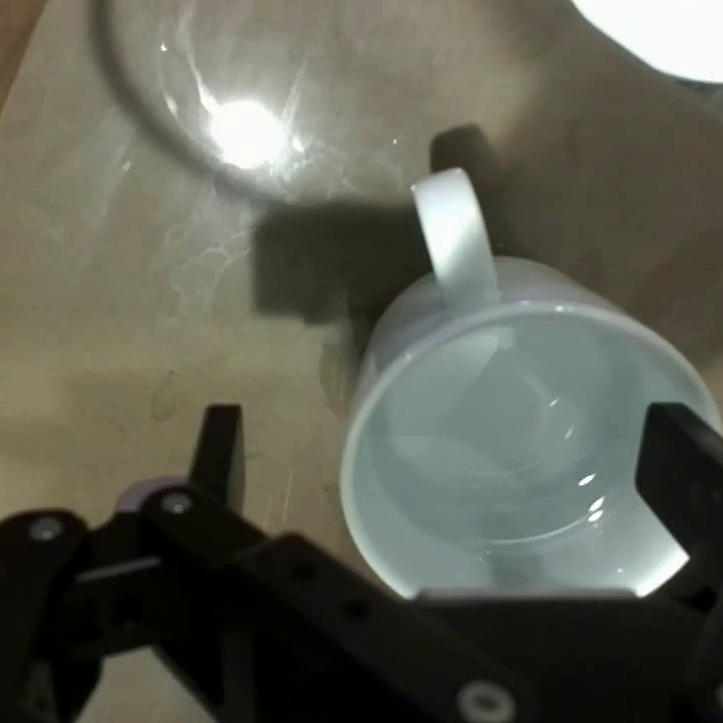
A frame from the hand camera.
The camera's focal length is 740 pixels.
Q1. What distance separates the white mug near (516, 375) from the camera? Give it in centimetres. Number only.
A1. 22.4

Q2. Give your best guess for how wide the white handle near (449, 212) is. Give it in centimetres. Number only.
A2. 1.3

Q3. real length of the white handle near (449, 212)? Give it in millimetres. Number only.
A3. 33

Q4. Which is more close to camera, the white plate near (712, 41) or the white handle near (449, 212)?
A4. white handle

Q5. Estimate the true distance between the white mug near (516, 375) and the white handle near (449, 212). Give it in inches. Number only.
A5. 3.0

